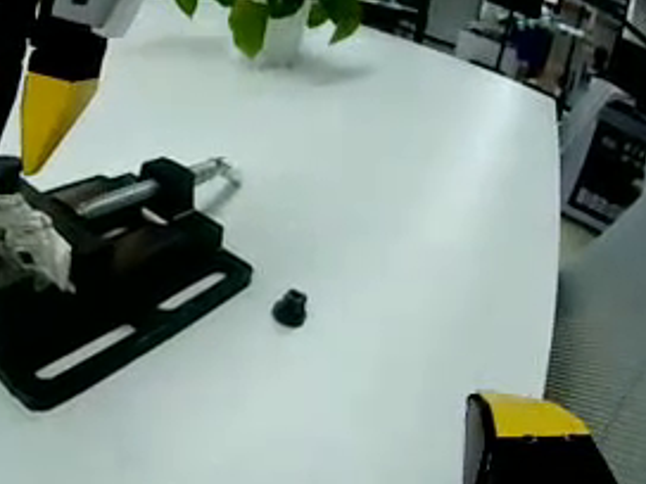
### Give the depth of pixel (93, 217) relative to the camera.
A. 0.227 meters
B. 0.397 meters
A

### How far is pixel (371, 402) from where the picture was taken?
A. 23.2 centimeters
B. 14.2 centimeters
A

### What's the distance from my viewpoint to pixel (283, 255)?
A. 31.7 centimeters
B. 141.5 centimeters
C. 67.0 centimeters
A

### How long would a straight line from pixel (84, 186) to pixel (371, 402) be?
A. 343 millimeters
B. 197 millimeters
B

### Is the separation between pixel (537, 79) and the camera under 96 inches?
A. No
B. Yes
A

